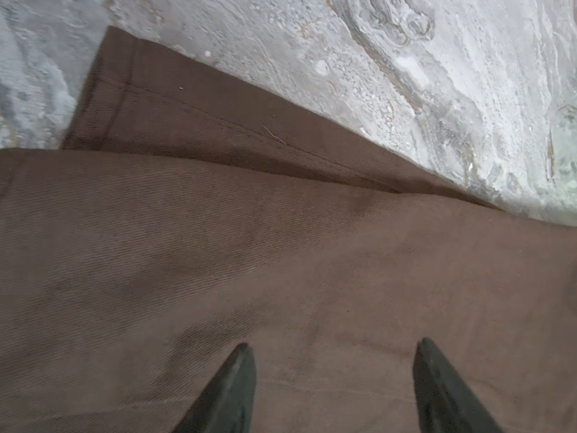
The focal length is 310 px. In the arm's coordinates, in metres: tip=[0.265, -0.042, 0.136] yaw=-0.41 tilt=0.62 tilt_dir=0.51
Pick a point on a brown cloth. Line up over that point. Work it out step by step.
Brown cloth: at (282, 255)
Spot straight below the gripper: (259, 274)
Gap right in the picture ≈ 0.013 m
Gap up in the picture ≈ 0.010 m
Picture right, in the arm's axes = (cos(yaw), sin(yaw)) = (cos(-0.41), sin(-0.41)) = (0.917, -0.399)
Picture up, in the arm's axes = (-sin(yaw), cos(yaw)) = (0.399, 0.917)
Move = gap right · picture right + gap up · picture up = 0.013 · (0.917, -0.399) + 0.010 · (0.399, 0.917) = (0.016, 0.004) m
Goal = tip + move = (0.265, -0.042) + (0.016, 0.004) = (0.281, -0.038) m
Length of the move = √(0.016² + 0.004²) = 0.016 m
Lined up before the move (within 0.02 m)? 0.016 < 0.02, so yes
